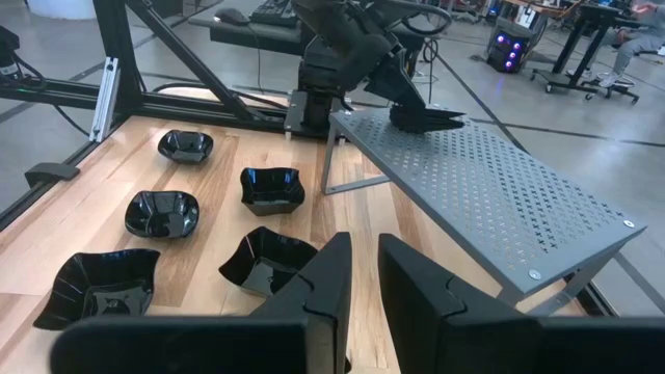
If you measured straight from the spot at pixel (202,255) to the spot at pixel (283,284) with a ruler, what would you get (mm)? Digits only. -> 110
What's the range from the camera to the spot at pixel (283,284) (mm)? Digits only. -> 397
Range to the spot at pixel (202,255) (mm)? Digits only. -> 417
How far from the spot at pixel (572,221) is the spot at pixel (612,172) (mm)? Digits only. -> 3178
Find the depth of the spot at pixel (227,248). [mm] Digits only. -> 431
